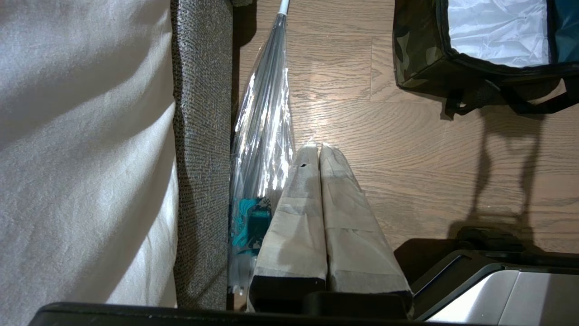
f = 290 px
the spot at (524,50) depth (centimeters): 58.0
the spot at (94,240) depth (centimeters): 16.5
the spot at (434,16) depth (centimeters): 44.4
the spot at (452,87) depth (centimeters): 53.1
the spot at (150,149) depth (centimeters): 22.1
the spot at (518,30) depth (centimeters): 57.8
